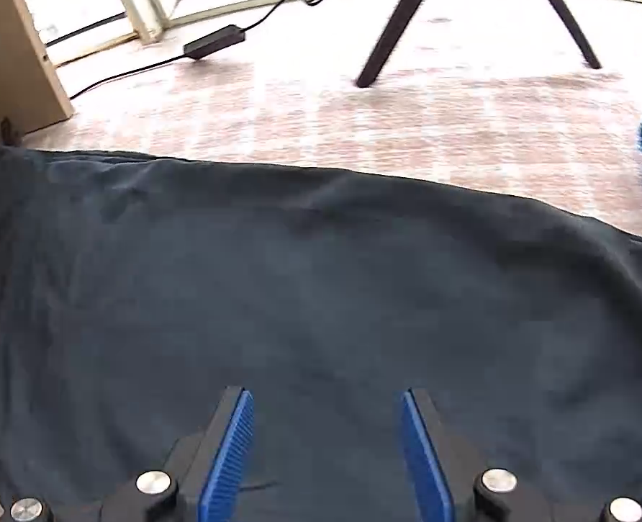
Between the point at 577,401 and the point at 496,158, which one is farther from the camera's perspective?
the point at 496,158

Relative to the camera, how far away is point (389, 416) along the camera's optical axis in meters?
0.20

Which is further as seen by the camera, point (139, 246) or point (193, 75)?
point (193, 75)

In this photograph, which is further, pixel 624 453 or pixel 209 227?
pixel 209 227

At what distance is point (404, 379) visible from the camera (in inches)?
8.21

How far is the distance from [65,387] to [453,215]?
10.58 inches

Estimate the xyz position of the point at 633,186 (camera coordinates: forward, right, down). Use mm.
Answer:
(258, 223, -57)

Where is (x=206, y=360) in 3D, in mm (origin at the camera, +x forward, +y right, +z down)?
(237, -64, 55)

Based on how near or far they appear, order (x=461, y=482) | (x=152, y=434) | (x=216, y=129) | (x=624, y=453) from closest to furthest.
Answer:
(x=461, y=482) < (x=624, y=453) < (x=152, y=434) < (x=216, y=129)

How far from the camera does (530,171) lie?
28.0 cm

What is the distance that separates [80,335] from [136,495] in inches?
9.35

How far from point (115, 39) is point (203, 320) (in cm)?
45.6

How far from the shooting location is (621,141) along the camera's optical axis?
0.28 metres

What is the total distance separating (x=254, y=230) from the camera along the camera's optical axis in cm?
27.5

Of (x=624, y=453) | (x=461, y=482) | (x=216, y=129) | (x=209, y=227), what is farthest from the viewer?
(x=216, y=129)

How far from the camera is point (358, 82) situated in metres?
0.35

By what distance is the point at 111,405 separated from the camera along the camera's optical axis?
0.776 ft

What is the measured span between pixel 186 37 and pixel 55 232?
0.29m

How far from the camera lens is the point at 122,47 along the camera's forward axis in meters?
0.49

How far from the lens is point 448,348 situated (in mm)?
211

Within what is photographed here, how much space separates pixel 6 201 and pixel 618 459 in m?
0.51

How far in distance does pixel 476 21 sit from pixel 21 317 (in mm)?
493

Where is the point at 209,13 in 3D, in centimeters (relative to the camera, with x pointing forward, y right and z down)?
(46.5, -13.4, -30.0)
